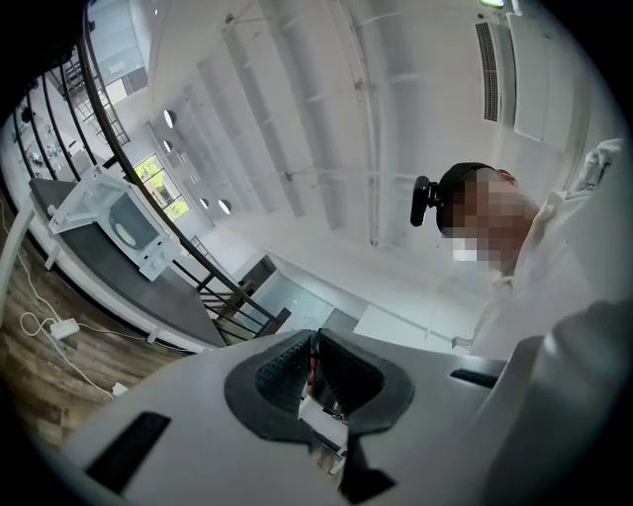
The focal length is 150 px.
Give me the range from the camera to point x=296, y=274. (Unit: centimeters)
512.5
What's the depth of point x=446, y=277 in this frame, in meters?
2.269
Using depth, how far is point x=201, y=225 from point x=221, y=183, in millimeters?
2687
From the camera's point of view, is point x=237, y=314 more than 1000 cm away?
No.
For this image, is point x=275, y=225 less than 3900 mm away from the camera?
No.
